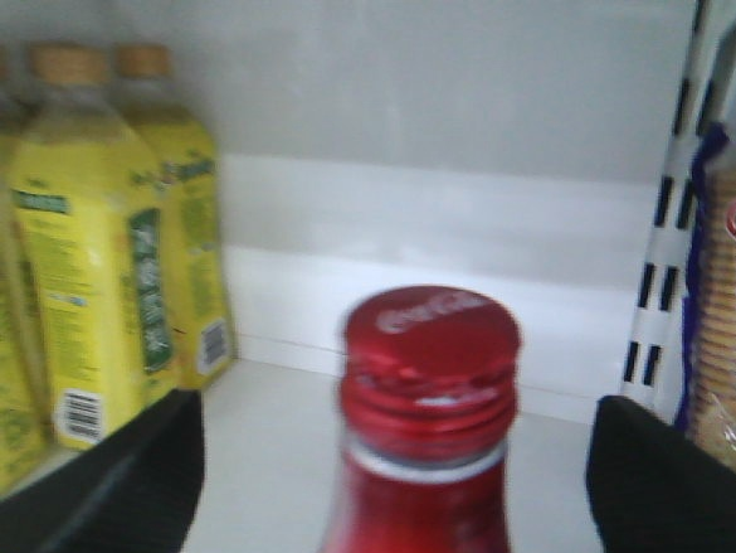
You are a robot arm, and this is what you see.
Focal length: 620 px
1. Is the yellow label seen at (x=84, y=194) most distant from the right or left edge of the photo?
right
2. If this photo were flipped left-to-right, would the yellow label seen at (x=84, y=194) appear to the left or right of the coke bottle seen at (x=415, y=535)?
right
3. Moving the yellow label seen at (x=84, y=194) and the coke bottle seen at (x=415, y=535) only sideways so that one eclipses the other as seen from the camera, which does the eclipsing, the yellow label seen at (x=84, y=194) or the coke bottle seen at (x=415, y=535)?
the coke bottle
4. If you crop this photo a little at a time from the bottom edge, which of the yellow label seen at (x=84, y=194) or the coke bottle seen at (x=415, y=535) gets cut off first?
the coke bottle
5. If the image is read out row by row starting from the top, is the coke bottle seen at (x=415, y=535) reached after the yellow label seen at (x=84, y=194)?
yes
